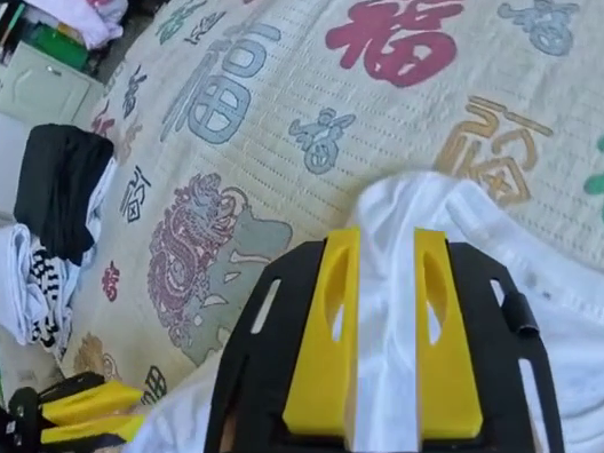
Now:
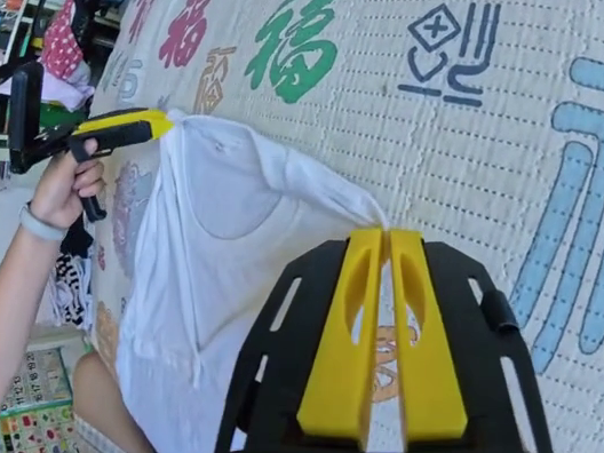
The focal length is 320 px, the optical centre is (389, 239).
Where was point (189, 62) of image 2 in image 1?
[411, 86]
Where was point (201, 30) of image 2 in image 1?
[442, 50]
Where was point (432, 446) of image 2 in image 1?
on the gripper
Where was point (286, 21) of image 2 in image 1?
out of view
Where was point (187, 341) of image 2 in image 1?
out of view
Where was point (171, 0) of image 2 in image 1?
out of view
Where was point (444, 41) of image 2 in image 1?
out of view
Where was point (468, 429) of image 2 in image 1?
on the gripper
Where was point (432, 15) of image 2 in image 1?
out of view
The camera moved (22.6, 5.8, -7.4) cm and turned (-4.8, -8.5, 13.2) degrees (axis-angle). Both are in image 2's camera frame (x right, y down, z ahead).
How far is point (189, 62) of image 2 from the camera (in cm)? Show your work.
Match in image 1: (411, 86)
Lens distortion: too large to triangulate
Estimated depth ≈ 26.2 cm
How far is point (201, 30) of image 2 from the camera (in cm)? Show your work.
Match in image 1: (442, 50)
Lens distortion: too large to triangulate
Estimated depth ≈ 25.4 cm
